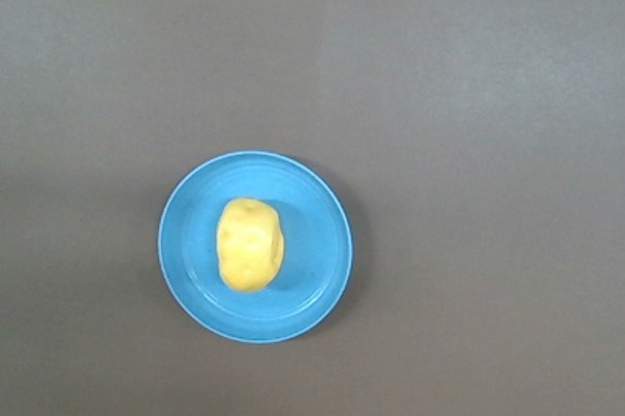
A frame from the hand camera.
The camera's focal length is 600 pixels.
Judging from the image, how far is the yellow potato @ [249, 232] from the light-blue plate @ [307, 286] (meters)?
That's roughly 0.094 m.
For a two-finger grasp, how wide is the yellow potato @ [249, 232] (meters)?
It measures about 0.063 m.
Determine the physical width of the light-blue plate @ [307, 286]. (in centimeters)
Roughly 20.0 cm.
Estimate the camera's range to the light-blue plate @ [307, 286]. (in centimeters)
Looks like 61.9 cm.
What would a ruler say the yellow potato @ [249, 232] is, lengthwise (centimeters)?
around 9.0 cm
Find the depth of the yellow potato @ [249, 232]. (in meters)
Somewhere near 0.561 m.
